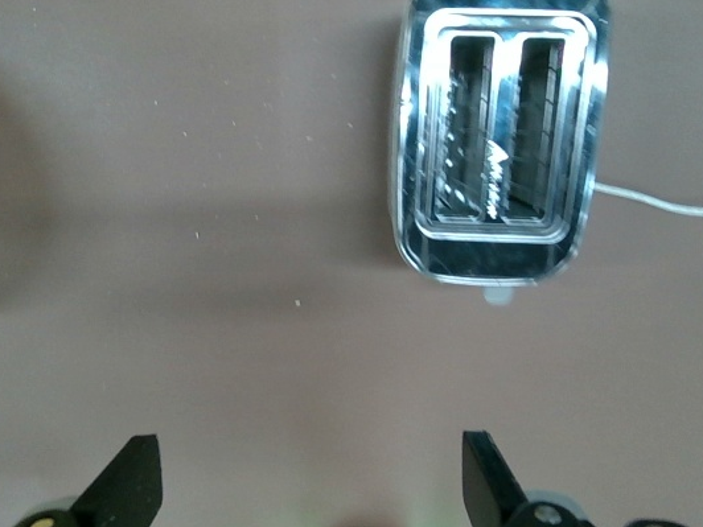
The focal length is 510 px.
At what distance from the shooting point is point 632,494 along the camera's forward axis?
0.66m

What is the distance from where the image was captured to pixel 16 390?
65.9cm

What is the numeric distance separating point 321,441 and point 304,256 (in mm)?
246

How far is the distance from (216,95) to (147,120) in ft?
0.28

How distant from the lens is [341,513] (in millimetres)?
687

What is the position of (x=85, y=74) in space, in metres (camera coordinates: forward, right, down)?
(0.553, -0.294, -0.208)

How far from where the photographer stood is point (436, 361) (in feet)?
2.05

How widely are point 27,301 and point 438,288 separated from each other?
50.5 cm

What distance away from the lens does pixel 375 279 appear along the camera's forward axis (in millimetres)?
601

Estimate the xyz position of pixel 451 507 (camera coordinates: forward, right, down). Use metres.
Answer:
(0.678, 0.132, 0.323)

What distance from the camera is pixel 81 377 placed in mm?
650

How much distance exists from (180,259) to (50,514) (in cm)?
51.7

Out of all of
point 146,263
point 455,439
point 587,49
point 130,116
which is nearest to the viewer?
point 587,49

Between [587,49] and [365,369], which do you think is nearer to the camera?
[587,49]

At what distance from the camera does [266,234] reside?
0.59 metres

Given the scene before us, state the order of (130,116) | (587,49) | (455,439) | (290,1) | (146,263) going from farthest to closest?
(455,439), (146,263), (130,116), (290,1), (587,49)

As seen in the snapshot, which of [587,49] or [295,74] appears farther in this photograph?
[295,74]

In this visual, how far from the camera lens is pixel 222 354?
634mm

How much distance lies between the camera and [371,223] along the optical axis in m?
0.58

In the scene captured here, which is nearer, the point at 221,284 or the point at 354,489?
the point at 221,284

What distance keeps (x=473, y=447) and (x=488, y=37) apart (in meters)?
0.32

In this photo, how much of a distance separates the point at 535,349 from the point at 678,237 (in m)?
0.20

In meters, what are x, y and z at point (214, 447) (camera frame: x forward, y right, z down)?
(0.669, -0.179, 0.241)
